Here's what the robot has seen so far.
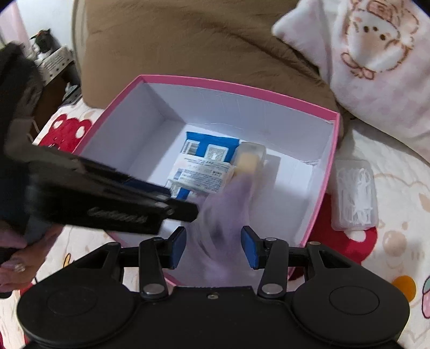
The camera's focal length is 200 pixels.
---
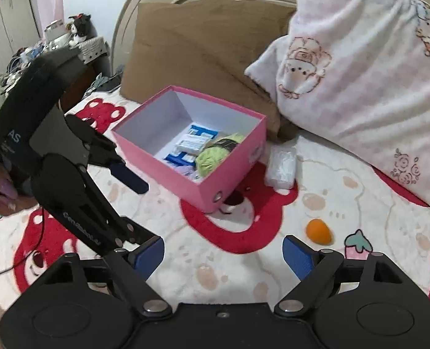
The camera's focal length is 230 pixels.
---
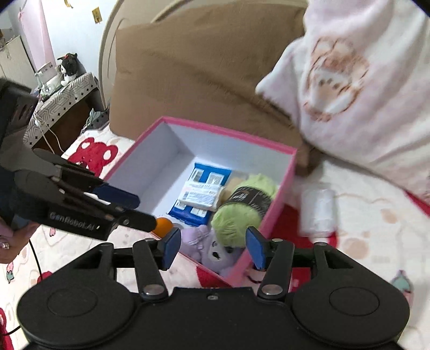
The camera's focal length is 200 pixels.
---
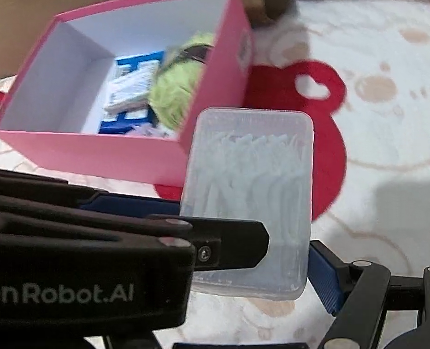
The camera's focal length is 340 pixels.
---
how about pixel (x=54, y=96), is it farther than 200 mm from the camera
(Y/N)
Y
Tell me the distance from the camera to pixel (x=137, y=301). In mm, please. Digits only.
65
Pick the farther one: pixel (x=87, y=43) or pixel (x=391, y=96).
pixel (x=87, y=43)
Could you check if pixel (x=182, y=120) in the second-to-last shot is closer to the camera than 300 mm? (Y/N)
N
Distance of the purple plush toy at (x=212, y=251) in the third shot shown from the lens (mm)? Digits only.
282
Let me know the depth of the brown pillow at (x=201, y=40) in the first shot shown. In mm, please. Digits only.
228
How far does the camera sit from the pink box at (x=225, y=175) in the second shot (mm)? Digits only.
403
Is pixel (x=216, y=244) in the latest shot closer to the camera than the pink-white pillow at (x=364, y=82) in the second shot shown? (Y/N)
Y
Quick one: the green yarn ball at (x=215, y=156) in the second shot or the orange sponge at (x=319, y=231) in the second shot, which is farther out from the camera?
green yarn ball
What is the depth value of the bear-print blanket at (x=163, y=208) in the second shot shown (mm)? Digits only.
455
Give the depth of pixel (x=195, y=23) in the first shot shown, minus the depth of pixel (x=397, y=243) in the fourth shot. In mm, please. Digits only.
-57
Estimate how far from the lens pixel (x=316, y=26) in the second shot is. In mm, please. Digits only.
332
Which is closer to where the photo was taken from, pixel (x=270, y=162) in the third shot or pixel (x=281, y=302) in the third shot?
pixel (x=281, y=302) in the third shot
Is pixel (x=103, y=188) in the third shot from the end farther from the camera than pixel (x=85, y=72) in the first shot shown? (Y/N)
Y
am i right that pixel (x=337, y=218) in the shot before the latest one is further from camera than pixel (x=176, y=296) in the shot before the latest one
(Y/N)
Y
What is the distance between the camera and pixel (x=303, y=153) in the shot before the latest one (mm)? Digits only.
310
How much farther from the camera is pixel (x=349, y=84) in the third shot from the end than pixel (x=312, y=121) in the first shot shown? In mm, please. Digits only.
174
